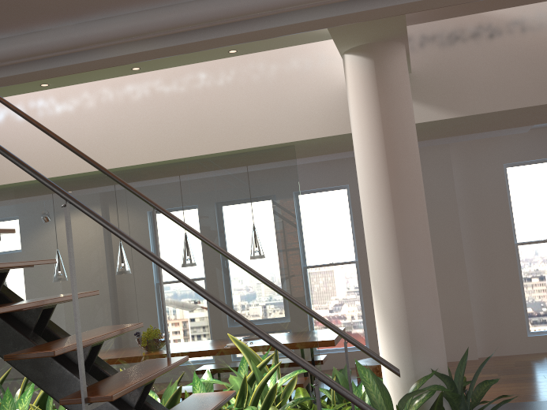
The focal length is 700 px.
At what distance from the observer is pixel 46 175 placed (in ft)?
15.6

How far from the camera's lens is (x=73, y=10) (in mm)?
1983

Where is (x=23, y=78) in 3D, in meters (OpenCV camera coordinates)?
(-0.83, -0.42, 2.33)

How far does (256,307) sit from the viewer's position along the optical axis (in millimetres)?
4548

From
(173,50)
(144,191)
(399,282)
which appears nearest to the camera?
(173,50)

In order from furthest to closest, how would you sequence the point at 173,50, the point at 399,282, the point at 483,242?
the point at 483,242, the point at 399,282, the point at 173,50

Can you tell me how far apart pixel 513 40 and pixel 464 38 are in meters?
0.28

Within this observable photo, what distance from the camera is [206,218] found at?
4646 millimetres

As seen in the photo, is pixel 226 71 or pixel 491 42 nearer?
pixel 491 42

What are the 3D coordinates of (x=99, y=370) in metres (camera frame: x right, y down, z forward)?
(-0.71, 0.67, 2.85)

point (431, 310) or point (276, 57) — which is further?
point (276, 57)

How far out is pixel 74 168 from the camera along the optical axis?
4.70m

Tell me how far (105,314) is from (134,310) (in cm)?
22

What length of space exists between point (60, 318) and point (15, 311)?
82.8 inches

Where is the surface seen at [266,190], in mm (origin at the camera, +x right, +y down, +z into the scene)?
(-46, -96, 4565)

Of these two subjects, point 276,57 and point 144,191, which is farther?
point 144,191

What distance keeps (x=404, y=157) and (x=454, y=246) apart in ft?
17.9

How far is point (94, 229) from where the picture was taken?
15.8ft

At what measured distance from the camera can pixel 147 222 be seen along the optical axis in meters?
4.73

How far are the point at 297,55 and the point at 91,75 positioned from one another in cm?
128

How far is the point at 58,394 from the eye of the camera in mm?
2681

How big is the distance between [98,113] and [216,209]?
1.03 metres

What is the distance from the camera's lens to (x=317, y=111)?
4358mm
